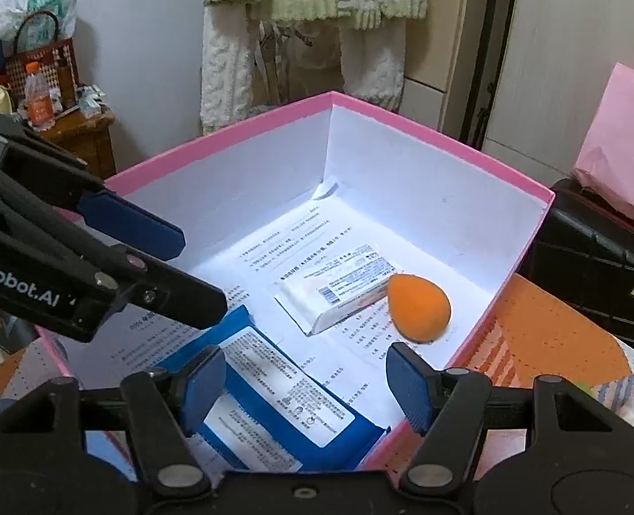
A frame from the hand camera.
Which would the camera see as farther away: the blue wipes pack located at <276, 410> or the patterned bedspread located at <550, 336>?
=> The patterned bedspread.
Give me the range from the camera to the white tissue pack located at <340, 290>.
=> Roughly 0.298 m.
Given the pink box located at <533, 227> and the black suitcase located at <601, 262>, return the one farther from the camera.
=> The black suitcase.
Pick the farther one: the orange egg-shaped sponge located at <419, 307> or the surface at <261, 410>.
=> The orange egg-shaped sponge located at <419, 307>.
